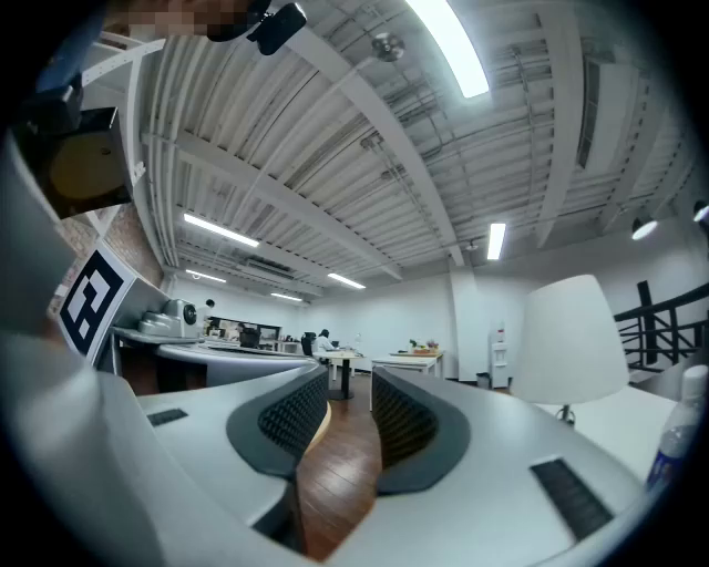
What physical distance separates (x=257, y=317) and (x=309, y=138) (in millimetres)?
5040

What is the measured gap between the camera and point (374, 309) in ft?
14.589

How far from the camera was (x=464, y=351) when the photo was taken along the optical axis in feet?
9.335

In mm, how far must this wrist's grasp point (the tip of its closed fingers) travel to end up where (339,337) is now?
4992

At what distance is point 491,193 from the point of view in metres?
1.793

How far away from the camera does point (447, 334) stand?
3135 mm

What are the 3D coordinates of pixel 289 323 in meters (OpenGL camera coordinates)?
(-2.182, -1.445, -5.383)

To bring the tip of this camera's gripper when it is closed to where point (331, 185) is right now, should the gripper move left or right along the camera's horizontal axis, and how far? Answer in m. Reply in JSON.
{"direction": "left", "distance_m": 0.278}

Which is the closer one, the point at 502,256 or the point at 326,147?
the point at 326,147

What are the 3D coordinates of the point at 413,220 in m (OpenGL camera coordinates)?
(0.986, 0.999, -2.566)

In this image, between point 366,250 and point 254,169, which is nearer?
point 254,169

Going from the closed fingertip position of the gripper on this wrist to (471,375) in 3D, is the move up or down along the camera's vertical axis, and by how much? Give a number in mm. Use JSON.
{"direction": "down", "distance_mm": 1807}

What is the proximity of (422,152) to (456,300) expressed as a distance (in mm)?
2903

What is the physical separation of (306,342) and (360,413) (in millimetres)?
2133

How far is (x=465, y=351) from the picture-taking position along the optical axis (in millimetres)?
2832

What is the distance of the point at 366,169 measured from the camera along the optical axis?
1751 mm

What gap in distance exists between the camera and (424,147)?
4.623 ft

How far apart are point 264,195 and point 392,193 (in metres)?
1.649

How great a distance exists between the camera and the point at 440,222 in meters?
2.197

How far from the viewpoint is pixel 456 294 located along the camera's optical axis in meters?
3.239

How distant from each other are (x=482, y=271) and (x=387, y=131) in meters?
3.398

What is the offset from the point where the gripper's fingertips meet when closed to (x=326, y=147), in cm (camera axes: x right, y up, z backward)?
(-28.6, 147.9, -137.8)

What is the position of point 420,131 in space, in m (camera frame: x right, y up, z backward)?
(0.656, 1.482, -1.244)

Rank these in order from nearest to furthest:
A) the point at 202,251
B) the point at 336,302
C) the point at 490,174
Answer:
the point at 490,174
the point at 202,251
the point at 336,302

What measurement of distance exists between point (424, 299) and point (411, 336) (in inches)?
36.40

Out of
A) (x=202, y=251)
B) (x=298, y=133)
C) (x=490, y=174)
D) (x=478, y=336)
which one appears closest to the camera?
(x=298, y=133)

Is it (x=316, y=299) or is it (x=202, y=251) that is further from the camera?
(x=316, y=299)
